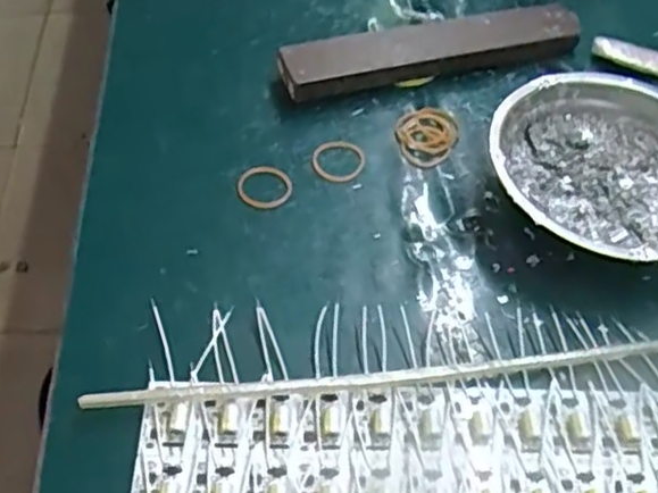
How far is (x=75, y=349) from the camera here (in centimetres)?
35.4

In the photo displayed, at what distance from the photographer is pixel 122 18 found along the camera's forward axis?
50.8cm

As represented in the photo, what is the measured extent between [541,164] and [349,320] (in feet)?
0.51

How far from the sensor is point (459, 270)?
0.38 metres

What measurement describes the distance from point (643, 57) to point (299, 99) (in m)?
0.23

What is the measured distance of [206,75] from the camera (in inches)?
18.48

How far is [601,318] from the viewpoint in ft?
1.19

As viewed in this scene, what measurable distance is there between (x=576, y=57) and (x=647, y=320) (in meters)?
0.20

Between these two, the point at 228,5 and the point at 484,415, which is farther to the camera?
the point at 228,5

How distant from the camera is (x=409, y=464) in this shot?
1.053ft

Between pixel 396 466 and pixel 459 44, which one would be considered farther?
pixel 459 44

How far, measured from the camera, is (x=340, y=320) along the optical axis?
35.7cm

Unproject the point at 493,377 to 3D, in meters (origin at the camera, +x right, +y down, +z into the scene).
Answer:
(0.078, 0.062, 0.345)

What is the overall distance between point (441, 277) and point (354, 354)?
6.6 cm

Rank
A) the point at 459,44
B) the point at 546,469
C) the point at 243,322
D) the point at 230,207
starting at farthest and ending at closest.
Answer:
1. the point at 459,44
2. the point at 230,207
3. the point at 243,322
4. the point at 546,469

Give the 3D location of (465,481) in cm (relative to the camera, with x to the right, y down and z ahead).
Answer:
(5.9, 10.1, 31.6)

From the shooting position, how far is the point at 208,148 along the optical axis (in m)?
0.43

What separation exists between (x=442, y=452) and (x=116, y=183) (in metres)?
0.24

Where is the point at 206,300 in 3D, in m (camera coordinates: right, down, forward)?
(-0.061, 0.027, 0.363)

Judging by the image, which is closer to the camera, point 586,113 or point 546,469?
point 546,469

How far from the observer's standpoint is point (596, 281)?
1.258 ft

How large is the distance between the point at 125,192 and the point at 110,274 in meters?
0.06

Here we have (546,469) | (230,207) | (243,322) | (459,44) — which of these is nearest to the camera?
(546,469)
